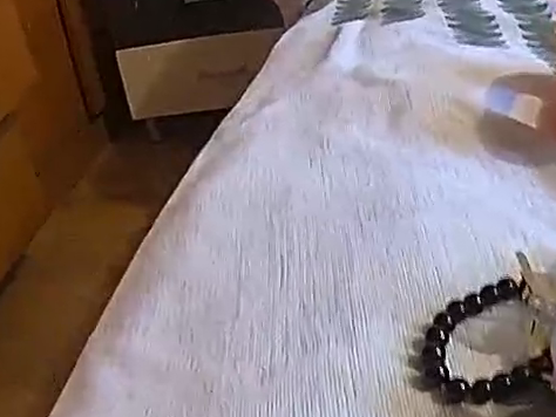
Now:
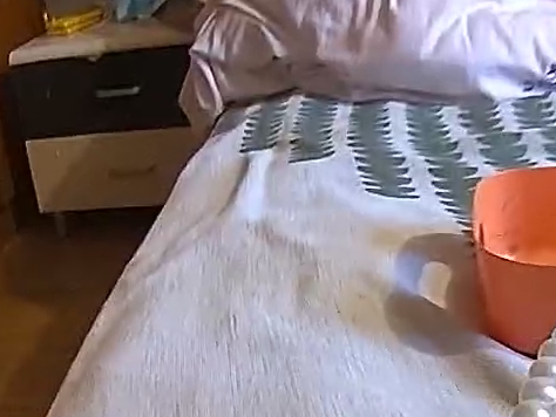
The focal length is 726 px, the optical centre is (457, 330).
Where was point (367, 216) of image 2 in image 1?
[458, 57]
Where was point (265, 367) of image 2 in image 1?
[358, 176]
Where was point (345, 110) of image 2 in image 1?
out of view
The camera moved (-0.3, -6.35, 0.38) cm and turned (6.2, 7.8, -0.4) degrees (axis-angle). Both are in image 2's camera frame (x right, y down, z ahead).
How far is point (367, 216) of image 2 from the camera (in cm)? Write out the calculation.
Match in image 1: (458, 57)
Lens distortion: too large to triangulate
Estimated depth ≈ 53.6 cm
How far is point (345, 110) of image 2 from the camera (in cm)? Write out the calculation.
Match in image 1: out of view, so can't triangulate
Estimated depth ≈ 79.4 cm
